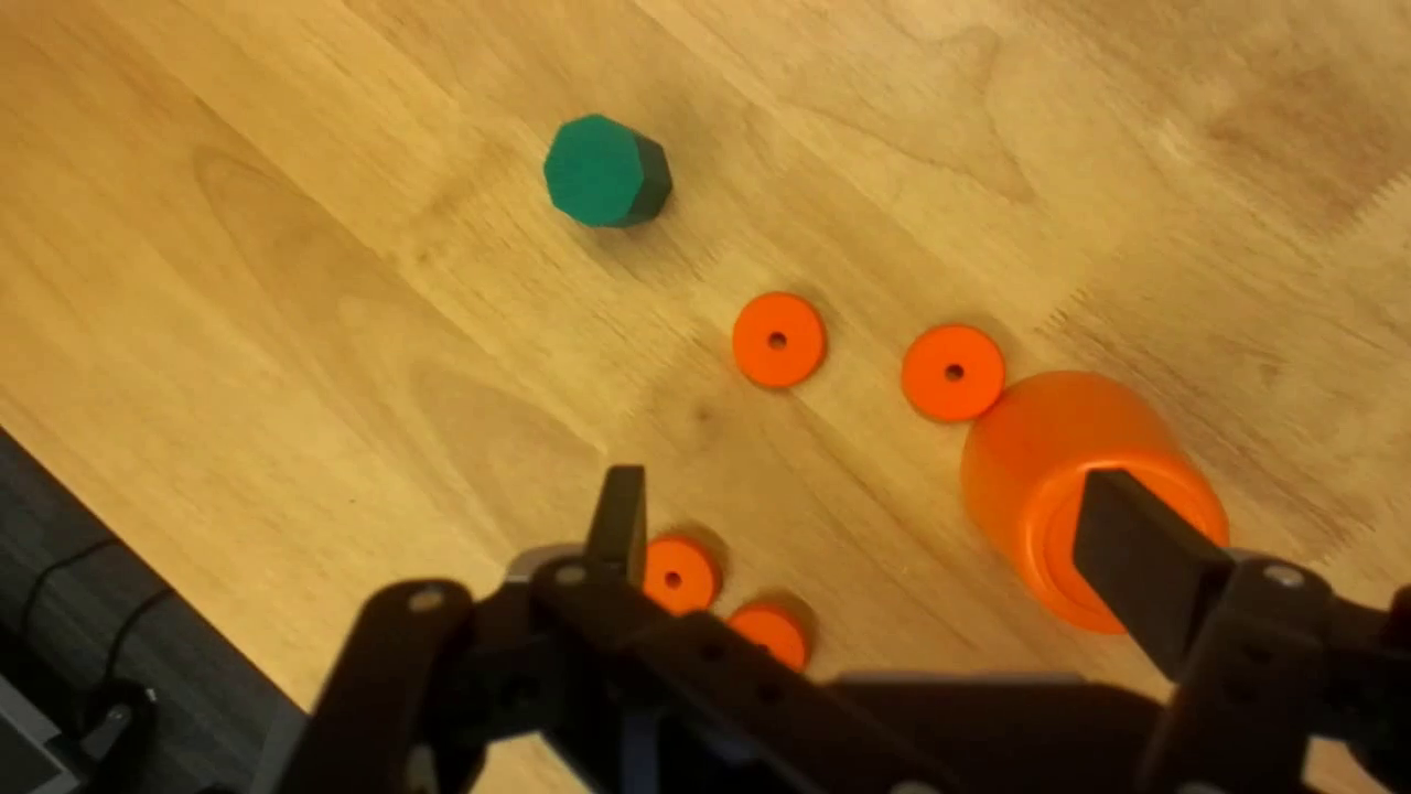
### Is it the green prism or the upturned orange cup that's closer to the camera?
The upturned orange cup.

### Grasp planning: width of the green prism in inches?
1.9 inches, roughly.

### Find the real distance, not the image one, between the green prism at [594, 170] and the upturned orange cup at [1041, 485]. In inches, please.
Estimated: 7.2 inches.

